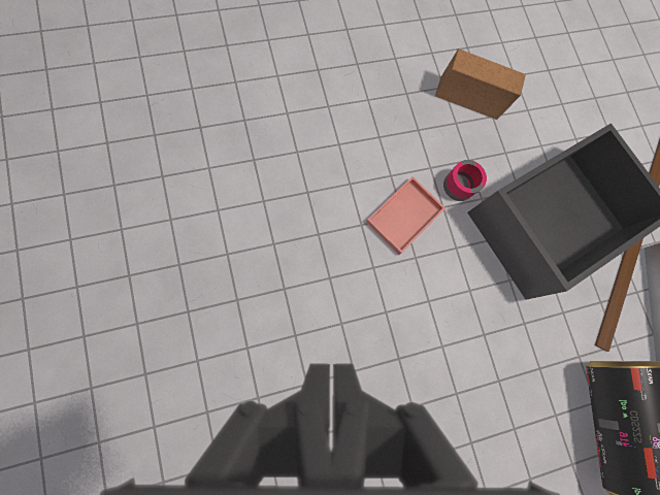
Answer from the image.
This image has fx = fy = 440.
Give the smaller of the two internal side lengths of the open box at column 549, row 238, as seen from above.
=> Approximately 101 millimeters
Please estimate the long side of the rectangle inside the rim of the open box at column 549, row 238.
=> Approximately 144 millimeters
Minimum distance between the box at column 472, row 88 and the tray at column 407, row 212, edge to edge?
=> Approximately 112 millimeters
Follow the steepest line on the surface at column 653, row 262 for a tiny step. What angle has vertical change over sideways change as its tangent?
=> Approximately 90°
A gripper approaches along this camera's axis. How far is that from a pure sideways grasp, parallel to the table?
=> Approximately 75°
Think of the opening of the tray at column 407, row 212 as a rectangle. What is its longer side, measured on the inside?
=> Approximately 68 millimeters
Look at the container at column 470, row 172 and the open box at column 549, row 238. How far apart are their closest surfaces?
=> Approximately 11 millimeters
